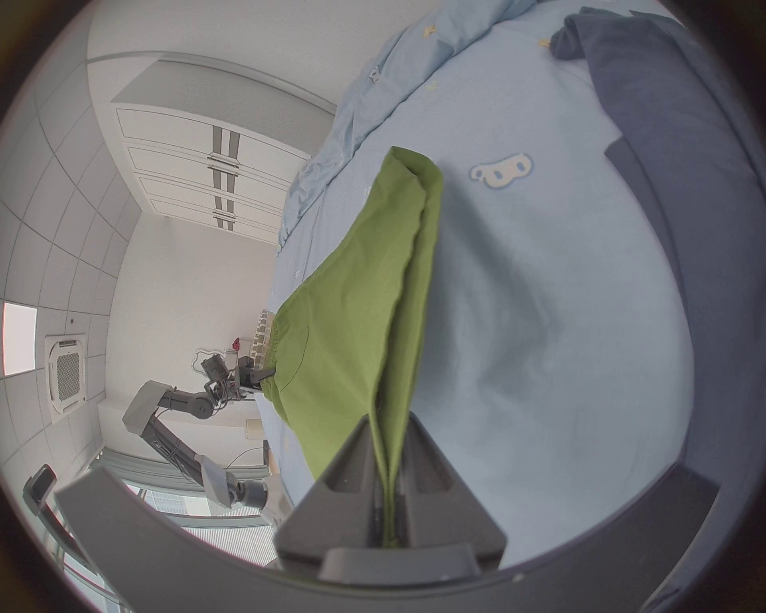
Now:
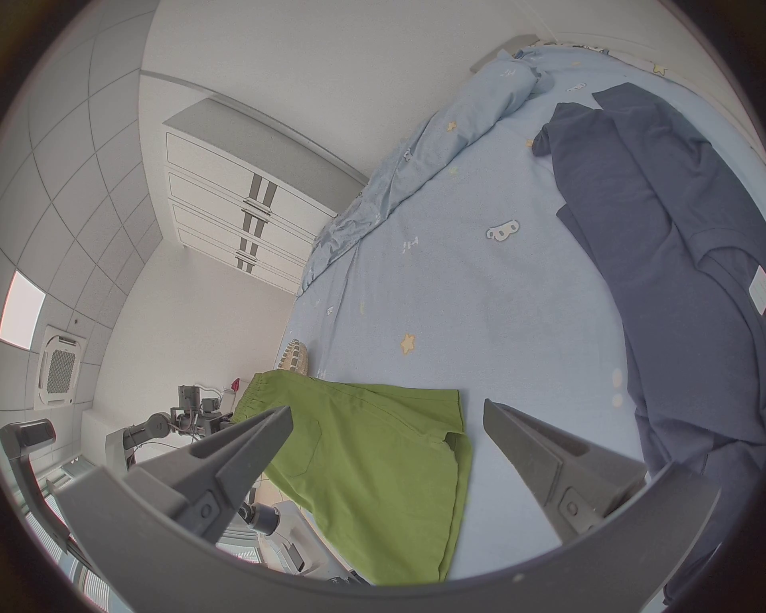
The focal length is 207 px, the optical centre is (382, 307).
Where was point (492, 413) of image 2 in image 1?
on the gripper
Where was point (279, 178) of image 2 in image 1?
[240, 126]
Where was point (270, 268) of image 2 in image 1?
[250, 222]
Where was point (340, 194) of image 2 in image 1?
[314, 132]
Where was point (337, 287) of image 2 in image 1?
[304, 246]
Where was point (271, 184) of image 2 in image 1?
[233, 134]
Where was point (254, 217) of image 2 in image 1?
[223, 172]
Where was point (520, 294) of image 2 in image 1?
[523, 304]
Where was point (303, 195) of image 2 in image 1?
[270, 139]
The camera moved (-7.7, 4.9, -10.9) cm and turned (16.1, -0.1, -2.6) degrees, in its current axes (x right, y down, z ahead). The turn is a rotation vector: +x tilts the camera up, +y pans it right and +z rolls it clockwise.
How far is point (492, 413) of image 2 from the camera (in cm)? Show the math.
In image 1: it moves with the camera, so can't triangulate
Depth by eye ≈ 7.9 cm
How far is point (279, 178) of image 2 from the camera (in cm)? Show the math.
In image 1: (240, 126)
Lens distortion: too large to triangulate
Depth by eye ≈ 113.9 cm
